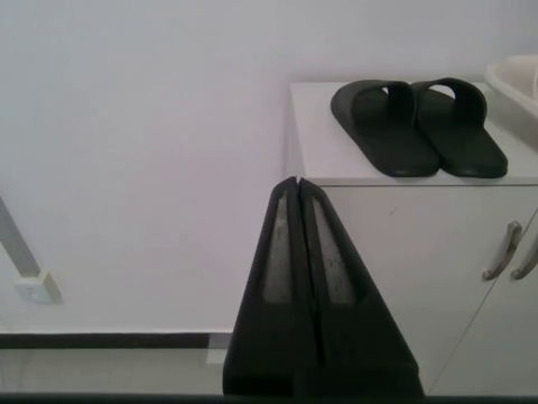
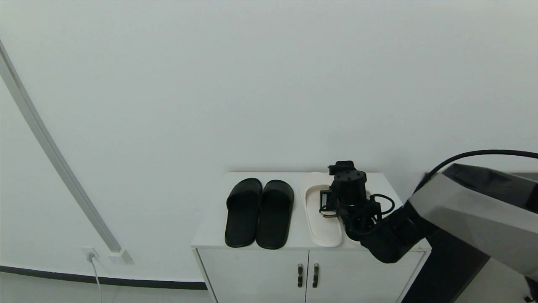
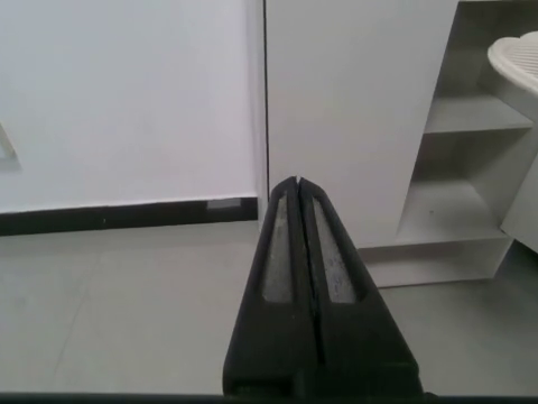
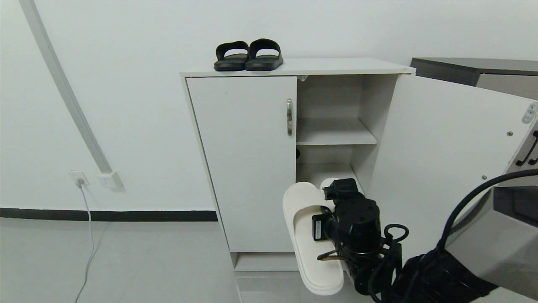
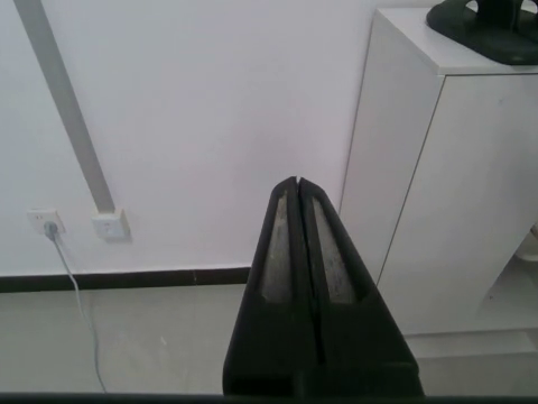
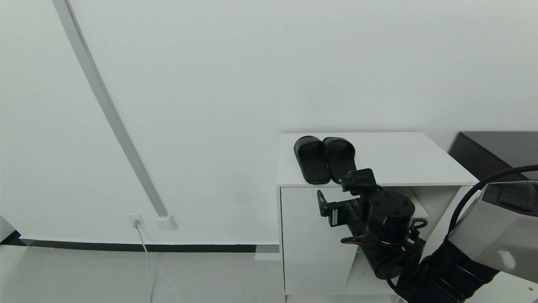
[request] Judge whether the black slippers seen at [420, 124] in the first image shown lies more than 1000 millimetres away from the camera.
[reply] no
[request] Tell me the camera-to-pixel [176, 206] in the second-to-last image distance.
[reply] 811 millimetres
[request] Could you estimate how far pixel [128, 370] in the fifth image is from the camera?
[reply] 832 millimetres
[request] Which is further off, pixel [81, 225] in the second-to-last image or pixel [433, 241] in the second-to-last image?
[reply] pixel [81, 225] in the second-to-last image
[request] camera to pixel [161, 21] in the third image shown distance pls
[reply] 632 millimetres
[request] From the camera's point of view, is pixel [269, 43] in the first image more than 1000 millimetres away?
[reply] no
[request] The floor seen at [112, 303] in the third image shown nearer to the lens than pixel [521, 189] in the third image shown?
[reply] no
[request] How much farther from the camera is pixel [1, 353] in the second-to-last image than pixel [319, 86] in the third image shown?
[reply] 381 millimetres
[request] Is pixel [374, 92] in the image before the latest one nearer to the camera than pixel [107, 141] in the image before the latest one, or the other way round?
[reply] pixel [374, 92] in the image before the latest one
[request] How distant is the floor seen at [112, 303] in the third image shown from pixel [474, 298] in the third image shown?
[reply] 725 millimetres
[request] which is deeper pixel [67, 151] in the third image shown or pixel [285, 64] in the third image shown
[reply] pixel [67, 151] in the third image shown
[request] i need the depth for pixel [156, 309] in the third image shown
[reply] 705 millimetres
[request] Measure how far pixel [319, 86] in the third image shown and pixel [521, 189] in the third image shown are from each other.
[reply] 417 millimetres
